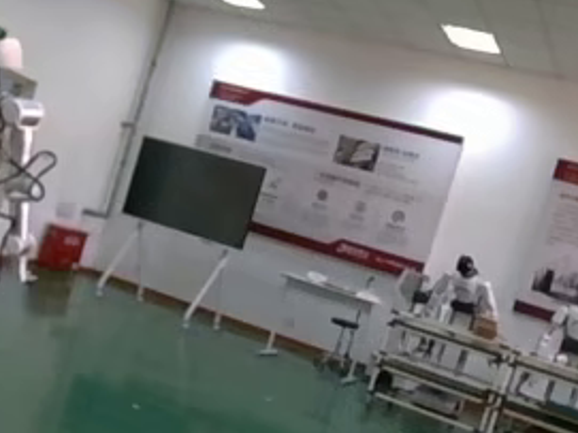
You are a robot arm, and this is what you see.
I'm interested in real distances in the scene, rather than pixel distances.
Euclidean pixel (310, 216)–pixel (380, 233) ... 2.4 feet.
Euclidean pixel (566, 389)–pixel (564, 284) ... 4.1 feet.
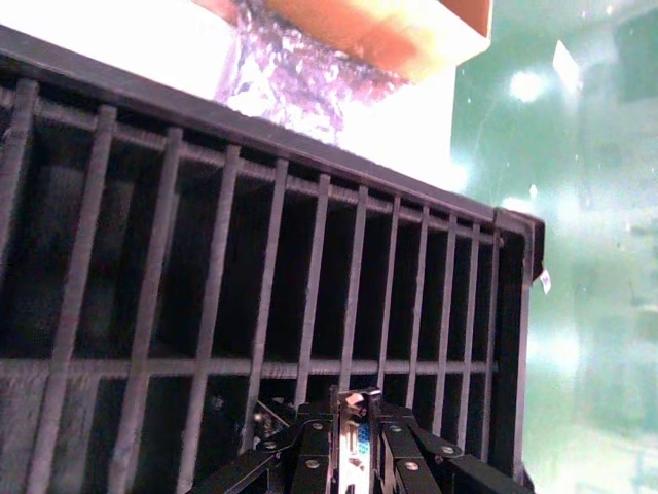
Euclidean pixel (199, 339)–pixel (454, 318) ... 0.9 feet.
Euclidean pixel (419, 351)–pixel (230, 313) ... 0.6 feet.
